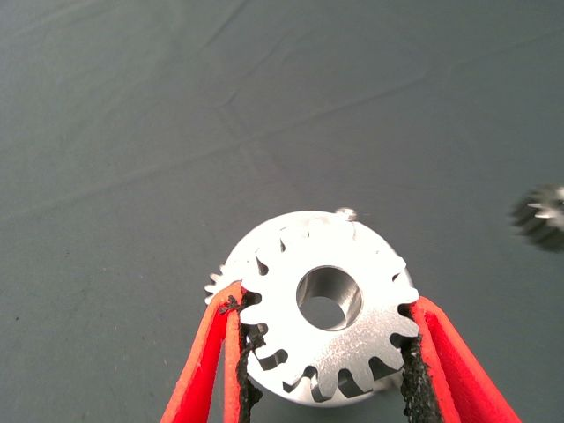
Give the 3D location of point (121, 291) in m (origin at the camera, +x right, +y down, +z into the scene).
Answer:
(-0.117, 0.053, 0.241)

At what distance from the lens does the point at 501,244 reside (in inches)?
11.43

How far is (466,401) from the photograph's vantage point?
2.67 inches

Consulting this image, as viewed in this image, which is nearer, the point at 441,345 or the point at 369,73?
the point at 441,345

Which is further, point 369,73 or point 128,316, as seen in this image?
point 369,73

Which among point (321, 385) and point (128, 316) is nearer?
point (321, 385)

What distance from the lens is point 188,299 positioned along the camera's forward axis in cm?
24.3

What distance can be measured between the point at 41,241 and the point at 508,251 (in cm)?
37.0

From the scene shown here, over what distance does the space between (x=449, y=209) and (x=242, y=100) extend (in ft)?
0.727

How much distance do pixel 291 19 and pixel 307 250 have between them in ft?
1.381

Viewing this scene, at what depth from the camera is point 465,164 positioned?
12.95 inches

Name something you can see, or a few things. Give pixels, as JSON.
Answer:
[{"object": "smaller gear", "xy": [328, 322]}]

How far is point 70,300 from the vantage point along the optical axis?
23.4 cm

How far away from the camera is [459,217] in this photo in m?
0.298

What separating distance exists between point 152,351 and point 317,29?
0.393 metres

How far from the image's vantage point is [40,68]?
343 millimetres

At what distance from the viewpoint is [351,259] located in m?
0.089

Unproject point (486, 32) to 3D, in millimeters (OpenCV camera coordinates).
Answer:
(266, -246, 455)
